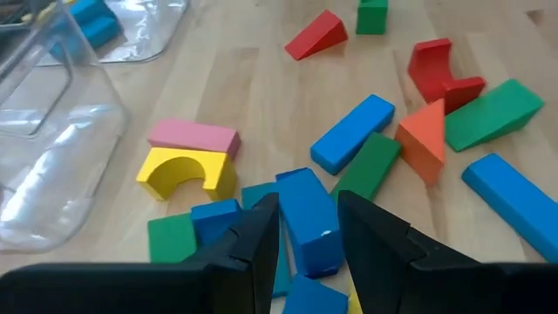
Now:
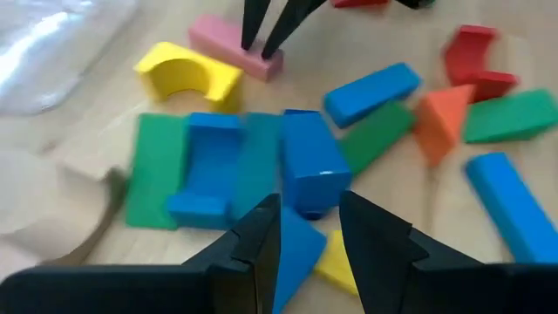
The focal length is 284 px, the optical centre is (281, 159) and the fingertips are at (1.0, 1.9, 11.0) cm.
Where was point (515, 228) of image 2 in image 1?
[534, 228]
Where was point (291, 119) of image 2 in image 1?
[284, 183]
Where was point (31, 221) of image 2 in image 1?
out of view
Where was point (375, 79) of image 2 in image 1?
[352, 119]
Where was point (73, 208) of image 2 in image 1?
out of view
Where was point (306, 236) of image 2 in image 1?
[317, 293]
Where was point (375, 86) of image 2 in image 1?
[354, 125]
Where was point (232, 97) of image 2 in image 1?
[225, 178]
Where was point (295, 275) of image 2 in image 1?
out of view
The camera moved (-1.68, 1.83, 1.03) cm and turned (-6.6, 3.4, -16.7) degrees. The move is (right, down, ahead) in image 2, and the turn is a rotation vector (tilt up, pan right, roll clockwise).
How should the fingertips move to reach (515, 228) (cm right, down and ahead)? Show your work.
Match in image 1: (534, 228)
Lens distortion: small
Without the rotation = (534, 228) rotated by (6.6, -3.4, 16.7) degrees = (475, 254)
Disparity in x = 475 - 515 = -40 px
Pixels from centre = 475 - 281 = 194 px
Depth = (focal length · move right - pixels from centre · move ahead) / disparity = (284 · (-1.68) - 194 · 1.03) / (-40) = (-477.12 - 199.82) / (-40) = -676.94 / (-40) = 16.9 cm
Right of the camera ≈ 14.2 cm
Down from the camera ≈ 4.2 cm
Offset = (right, down, depth) - fingertips = (14.2, 4.2, 16.9) - (1.0, 1.9, 11.0) = (13.2, 2.3, 5.9) cm
Between the fingers? no
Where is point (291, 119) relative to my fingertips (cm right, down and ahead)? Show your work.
Match in image 1: (284, 183)
Lens distortion: small
Without the rotation = (284, 183) rotated by (6.6, -3.4, 16.7) degrees = (265, 148)
Disparity in y = 148 - 119 = 29 px
Pixels from centre = 148 - 159 = -11 px
Depth = (focal length · move down - pixels from centre · move ahead) / disparity = (284 · 1.83 - (-11) · 1.03) / 29 = (519.72 - (-11.33)) / 29 = 531.05 / 29 = 18.3 cm
Right of the camera = (x - centre x) · depth / focal length = (291 - 281) · 18.3 / 284 = 0.6 cm
Down from the camera = (y - centre y) · depth / focal length = (119 - 159) · 18.3 / 284 = -2.6 cm
Offset = (right, down, depth) - fingertips = (0.6, -2.6, 18.3) - (1.0, 1.9, 11.0) = (-0.4, -4.5, 7.3) cm
Between the fingers? no
